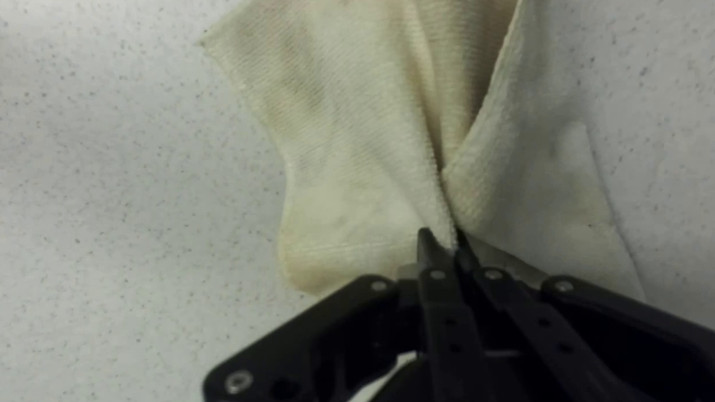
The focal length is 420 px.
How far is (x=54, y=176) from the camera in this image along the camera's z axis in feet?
0.779

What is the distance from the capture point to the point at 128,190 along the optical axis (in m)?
0.235

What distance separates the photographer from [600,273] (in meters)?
0.198

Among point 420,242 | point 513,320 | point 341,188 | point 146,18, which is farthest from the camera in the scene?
point 146,18

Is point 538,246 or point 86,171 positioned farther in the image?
point 86,171

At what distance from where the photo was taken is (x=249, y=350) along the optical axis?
0.312 feet

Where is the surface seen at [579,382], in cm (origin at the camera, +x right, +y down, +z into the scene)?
(4.0, 3.3, 7.6)

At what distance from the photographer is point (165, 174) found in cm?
23.1

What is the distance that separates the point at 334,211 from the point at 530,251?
0.088 m

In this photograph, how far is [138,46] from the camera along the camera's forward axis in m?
0.216

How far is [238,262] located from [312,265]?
0.233 ft

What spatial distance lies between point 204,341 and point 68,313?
85mm

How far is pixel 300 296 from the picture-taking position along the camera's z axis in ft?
0.788

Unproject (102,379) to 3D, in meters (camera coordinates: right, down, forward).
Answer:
(-0.160, 0.112, 0.267)

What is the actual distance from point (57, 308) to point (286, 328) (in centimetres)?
22.9

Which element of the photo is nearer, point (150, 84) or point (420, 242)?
point (420, 242)

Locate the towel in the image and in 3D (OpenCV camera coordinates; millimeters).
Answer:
[346, 184], at (-5, -7, 185)

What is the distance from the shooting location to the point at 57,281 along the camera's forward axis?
25.3cm
